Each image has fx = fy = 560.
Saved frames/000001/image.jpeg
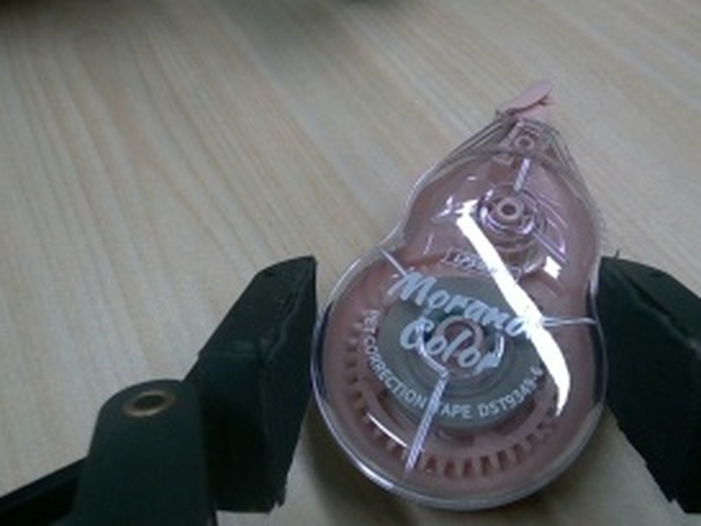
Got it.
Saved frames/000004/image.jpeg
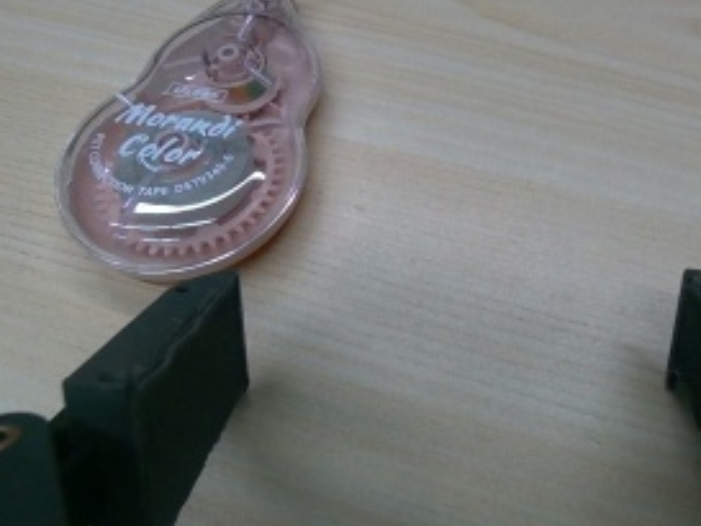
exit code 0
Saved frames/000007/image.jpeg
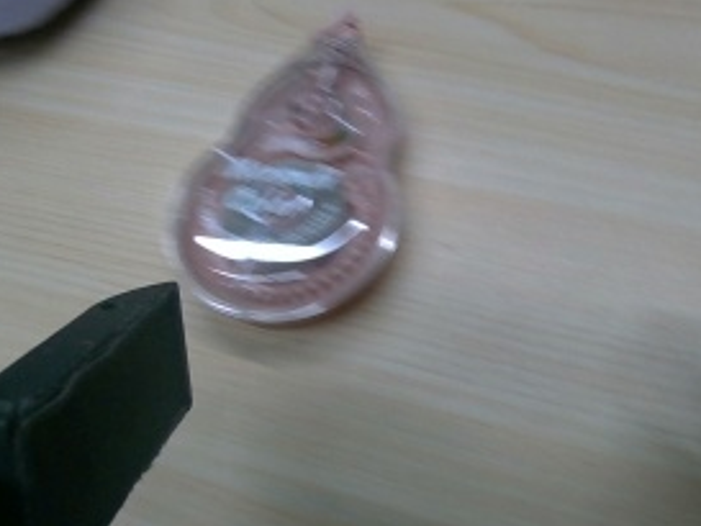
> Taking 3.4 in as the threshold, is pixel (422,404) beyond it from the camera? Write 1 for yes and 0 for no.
1
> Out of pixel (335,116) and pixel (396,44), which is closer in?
Pixel (335,116)
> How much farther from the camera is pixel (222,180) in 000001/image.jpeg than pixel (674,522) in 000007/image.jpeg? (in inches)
1.8 in
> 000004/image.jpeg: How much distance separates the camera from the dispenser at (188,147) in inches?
4.8 in
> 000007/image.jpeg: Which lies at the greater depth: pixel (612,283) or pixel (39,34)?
Pixel (39,34)
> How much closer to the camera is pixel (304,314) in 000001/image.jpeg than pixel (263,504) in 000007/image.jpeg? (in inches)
0.9 in
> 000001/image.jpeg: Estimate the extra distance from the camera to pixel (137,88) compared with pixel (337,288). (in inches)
2.7 in
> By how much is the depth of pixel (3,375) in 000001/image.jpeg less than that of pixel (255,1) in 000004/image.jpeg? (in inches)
0.9 in
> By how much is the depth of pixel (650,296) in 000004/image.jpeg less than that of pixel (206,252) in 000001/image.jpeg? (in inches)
0.9 in
